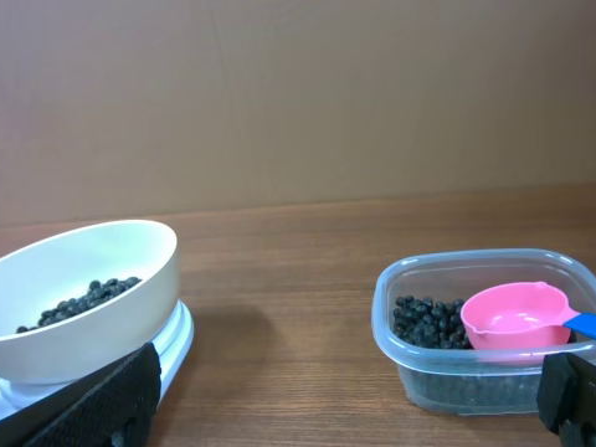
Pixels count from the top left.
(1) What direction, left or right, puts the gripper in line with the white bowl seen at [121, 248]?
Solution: Left.
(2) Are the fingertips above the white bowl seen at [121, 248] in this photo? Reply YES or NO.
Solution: NO.
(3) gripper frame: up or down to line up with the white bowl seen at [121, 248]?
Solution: Down.
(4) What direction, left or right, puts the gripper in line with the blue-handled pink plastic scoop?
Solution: Right.
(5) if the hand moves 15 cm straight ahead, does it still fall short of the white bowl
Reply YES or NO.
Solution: YES.
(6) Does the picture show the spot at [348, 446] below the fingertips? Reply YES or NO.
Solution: YES.
